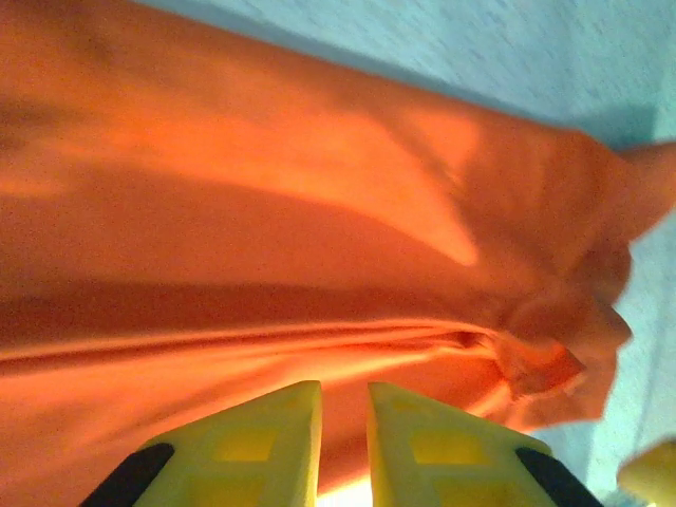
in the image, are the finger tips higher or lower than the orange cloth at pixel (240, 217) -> Lower.
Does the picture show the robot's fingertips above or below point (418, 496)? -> Above.
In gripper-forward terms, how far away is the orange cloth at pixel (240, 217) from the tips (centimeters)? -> 8.8 cm.
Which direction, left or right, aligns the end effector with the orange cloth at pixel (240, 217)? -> Left.
